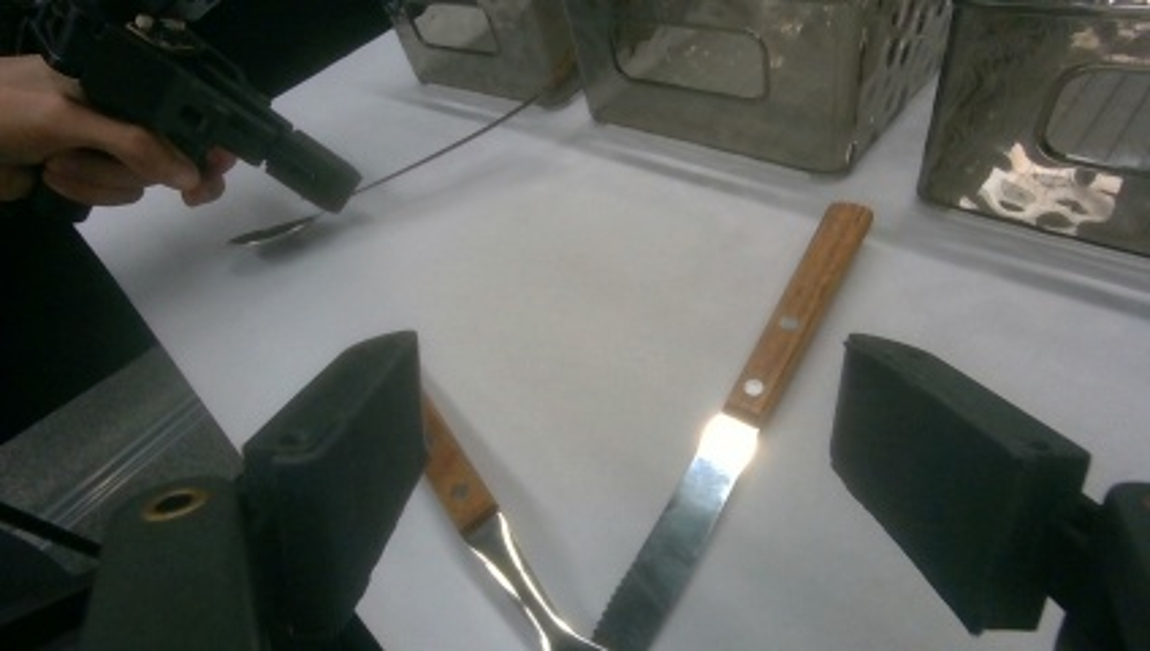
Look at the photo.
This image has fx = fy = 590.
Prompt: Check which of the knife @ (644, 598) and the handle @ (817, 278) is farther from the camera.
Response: handle

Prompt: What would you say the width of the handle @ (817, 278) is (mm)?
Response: 14

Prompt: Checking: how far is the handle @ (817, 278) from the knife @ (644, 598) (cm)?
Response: 11.9

